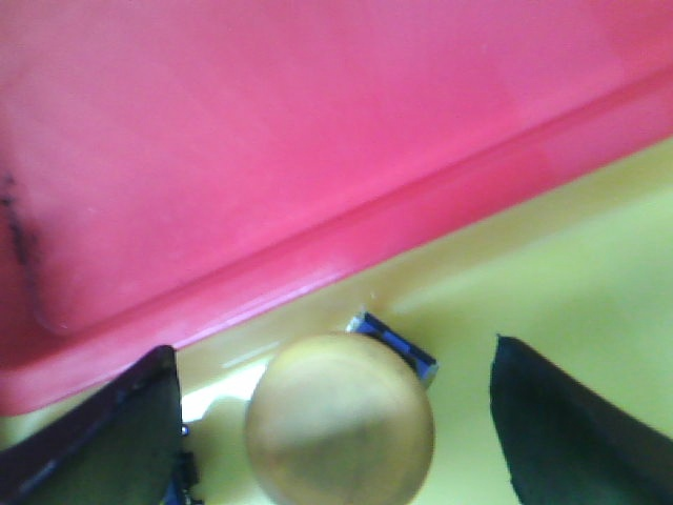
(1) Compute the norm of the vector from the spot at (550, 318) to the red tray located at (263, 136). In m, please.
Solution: roughly 0.119 m
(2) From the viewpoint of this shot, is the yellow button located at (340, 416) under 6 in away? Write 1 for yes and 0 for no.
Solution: 1
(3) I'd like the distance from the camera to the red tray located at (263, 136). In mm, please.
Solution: 195 mm from the camera.
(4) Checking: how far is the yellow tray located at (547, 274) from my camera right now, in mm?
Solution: It's roughly 170 mm from the lens.
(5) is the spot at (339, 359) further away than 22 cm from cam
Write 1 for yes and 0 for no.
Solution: 0
